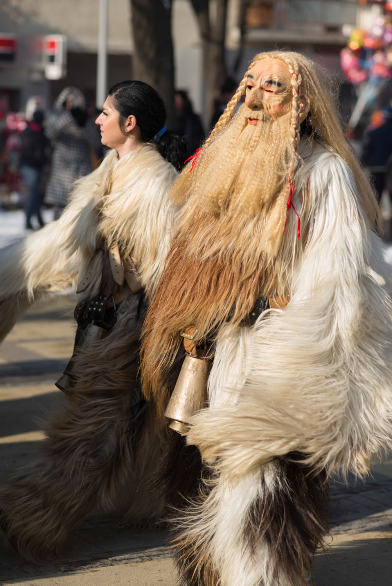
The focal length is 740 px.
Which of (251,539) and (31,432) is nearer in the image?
(251,539)

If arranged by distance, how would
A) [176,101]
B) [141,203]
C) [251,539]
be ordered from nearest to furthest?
1. [251,539]
2. [141,203]
3. [176,101]

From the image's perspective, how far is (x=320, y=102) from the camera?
230 centimetres

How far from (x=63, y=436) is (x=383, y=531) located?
149cm

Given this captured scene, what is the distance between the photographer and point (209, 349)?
2406mm

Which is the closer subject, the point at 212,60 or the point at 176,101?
the point at 176,101

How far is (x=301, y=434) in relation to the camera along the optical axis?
207 cm

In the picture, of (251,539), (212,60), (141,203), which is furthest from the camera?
(212,60)

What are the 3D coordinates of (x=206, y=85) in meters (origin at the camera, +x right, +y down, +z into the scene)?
(0.22, -4.20, 15.01)

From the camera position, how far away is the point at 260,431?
2.07 meters

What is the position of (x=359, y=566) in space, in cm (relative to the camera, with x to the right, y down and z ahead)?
(65, 109, 296)

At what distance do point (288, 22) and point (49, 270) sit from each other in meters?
25.2

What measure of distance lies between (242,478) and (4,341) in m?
4.80

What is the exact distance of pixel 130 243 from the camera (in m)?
2.97

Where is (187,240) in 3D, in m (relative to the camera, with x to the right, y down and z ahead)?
(-0.03, -0.17, 2.43)

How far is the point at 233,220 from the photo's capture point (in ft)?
7.50

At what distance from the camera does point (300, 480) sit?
2.19 m

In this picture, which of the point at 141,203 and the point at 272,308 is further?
the point at 141,203

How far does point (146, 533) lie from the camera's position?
3199mm

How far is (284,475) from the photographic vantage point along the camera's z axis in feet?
7.10

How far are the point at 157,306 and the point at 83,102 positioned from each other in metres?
6.91

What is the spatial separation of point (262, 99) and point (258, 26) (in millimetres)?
24749

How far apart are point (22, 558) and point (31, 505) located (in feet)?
0.73
